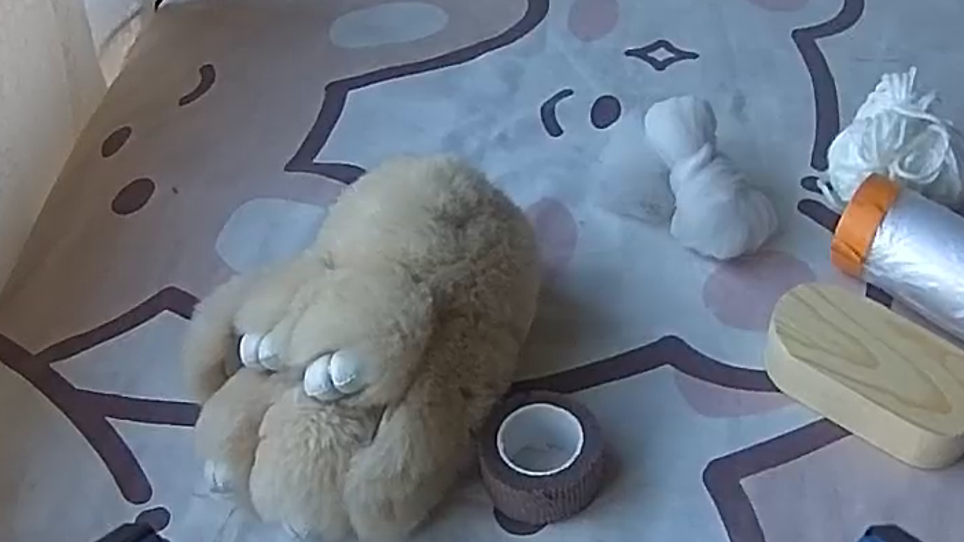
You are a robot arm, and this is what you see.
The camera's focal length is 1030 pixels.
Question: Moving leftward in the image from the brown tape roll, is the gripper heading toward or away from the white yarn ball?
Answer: Away from

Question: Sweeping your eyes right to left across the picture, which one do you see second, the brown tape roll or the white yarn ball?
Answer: The brown tape roll

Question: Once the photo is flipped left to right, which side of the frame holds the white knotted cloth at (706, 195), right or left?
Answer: Left

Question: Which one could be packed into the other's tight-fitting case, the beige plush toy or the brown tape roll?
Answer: The brown tape roll

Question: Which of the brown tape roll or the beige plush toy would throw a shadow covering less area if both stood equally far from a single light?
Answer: The brown tape roll

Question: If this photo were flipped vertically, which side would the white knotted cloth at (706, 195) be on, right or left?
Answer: Right

